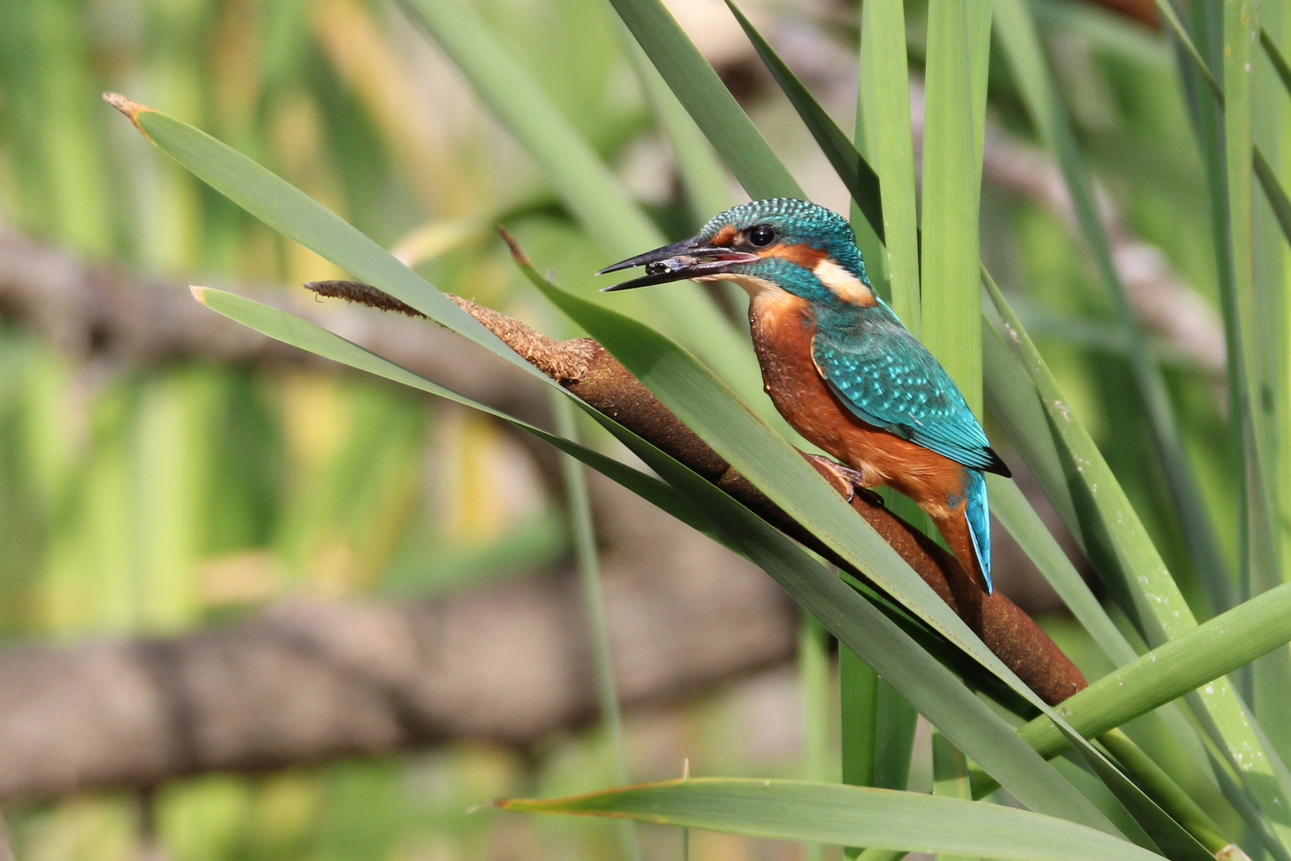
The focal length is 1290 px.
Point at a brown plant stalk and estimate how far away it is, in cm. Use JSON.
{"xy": [712, 466], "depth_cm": 37.9}
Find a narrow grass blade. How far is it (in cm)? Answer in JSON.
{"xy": [704, 408], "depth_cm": 31.4}
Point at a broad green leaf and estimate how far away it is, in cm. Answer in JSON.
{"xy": [891, 654], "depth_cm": 35.5}
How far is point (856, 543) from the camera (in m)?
0.330
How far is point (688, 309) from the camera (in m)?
0.518
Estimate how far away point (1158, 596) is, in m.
0.419
